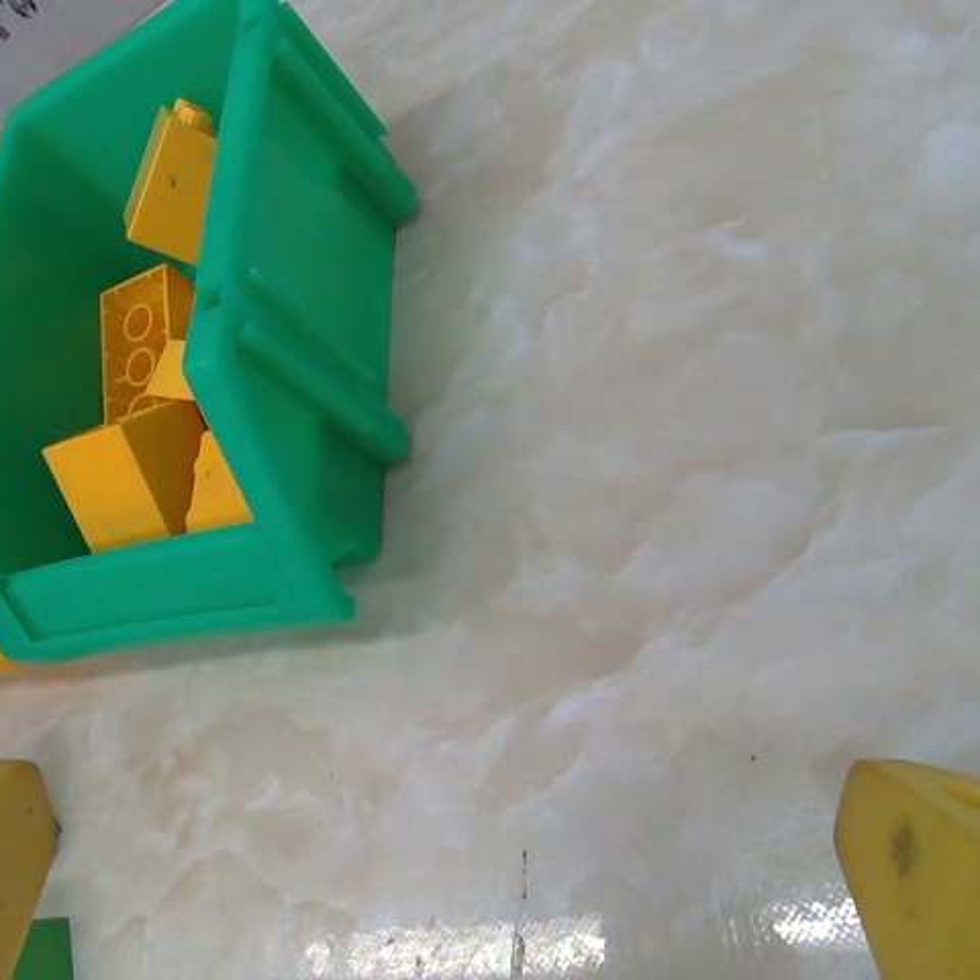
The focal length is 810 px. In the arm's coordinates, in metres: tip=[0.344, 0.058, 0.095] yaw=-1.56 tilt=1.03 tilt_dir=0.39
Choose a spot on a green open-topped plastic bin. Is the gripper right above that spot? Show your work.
Green open-topped plastic bin: at (311, 194)
Spot straight below the gripper: (669, 841)
Gap right in the picture ≈ -0.055 m
Gap up in the picture ≈ 0.157 m
Picture right, in the arm's axes = (cos(yaw), sin(yaw)) = (cos(-1.56), sin(-1.56)) = (0.011, -1.000)
Picture up, in the arm's axes = (-sin(yaw), cos(yaw)) = (1.000, 0.011)
Move = gap right × picture right + gap up × picture up = -0.055 × (0.011, -1.000) + 0.157 × (1.000, 0.011) = (0.156, 0.057) m
New position = tip + move = (0.344, 0.058) + (0.156, 0.057) = (0.500, 0.115) m
Distance to move = √(0.156² + 0.057²) = 0.166 m
Lined up (within 0.02 m)? 0.166 ≥ 0.02, so no
